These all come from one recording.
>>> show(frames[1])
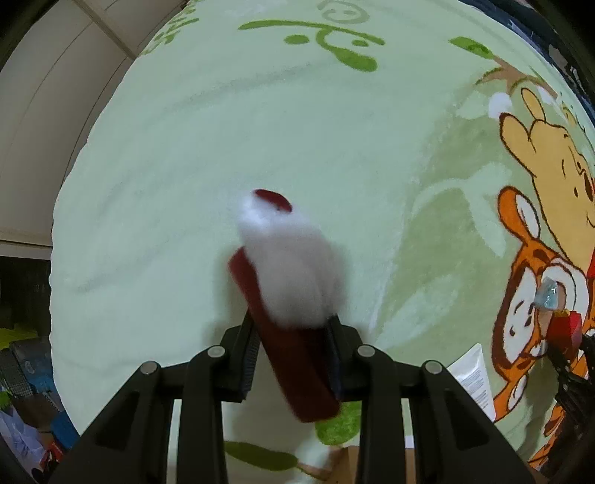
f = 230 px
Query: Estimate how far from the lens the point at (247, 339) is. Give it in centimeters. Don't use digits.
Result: Nine centimetres
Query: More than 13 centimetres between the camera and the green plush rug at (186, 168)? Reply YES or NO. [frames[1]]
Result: YES
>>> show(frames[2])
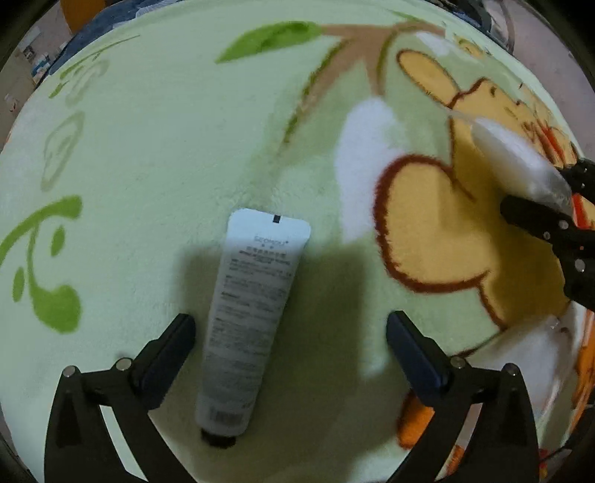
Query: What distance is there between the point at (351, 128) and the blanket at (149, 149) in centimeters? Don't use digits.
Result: Eleven centimetres
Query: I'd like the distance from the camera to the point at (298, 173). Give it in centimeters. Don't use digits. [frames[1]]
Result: Seventeen centimetres
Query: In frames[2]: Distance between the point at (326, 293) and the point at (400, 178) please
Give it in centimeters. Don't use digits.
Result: Seven centimetres
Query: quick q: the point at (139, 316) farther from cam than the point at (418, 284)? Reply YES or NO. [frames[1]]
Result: YES
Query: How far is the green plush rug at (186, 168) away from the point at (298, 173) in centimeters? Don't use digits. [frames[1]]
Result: Ten centimetres
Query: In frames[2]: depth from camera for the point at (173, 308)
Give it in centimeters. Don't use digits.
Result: Eight centimetres
